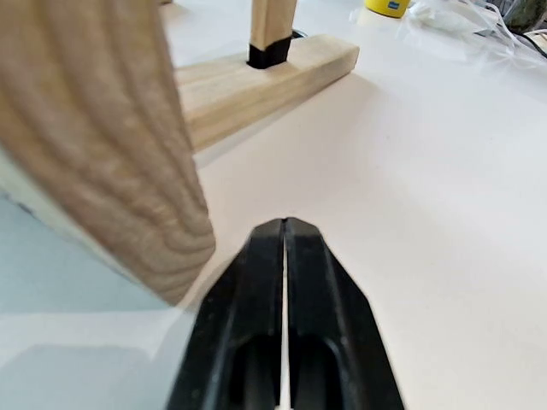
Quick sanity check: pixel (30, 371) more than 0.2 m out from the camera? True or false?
False
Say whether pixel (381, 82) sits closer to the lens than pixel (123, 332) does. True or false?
False
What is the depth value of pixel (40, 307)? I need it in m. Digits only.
0.083
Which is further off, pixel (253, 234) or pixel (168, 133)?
pixel (253, 234)
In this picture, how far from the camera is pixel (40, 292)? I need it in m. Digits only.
0.086
